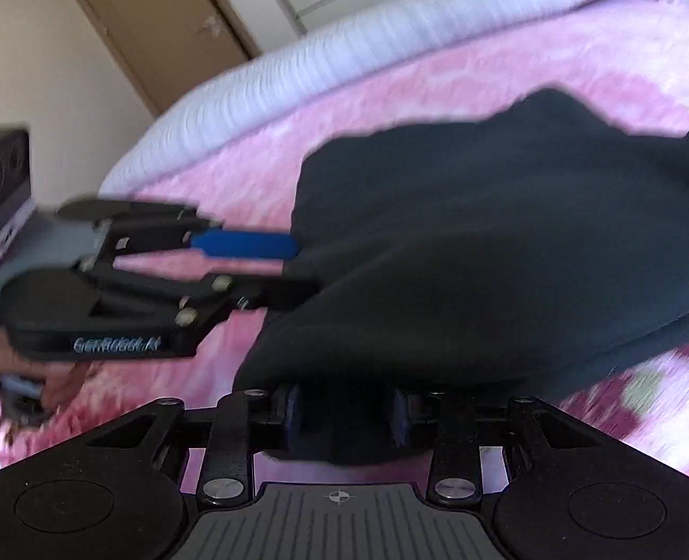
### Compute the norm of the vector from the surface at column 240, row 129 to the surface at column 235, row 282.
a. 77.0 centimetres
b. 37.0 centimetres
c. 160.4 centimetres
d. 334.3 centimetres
a

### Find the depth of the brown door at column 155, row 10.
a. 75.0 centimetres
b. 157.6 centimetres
b

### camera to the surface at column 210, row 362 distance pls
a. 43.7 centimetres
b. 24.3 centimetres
b

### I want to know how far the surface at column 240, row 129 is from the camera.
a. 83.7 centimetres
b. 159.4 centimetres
a

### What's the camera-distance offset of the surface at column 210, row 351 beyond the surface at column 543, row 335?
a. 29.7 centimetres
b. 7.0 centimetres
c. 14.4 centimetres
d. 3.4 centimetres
c

